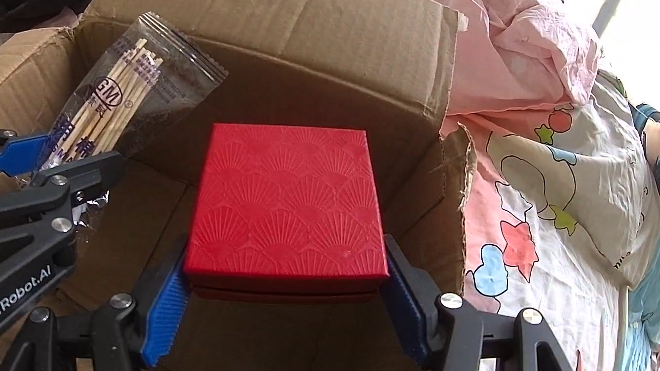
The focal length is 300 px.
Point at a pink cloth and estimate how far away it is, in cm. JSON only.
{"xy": [521, 54], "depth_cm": 30.7}
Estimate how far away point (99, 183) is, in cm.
11.4
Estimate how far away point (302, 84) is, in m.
0.142
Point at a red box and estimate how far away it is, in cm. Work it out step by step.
Location: (288, 214)
Edges: (195, 210), (380, 218)
Size in pixels = √((380 − 195)² + (218 − 210)²) = 185 px
Physical size ≈ 6.5 cm
Depth = focal length × physical size ÷ size in pixels = 300 × 6.5 ÷ 185 = 10.5 cm
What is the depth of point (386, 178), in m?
0.166
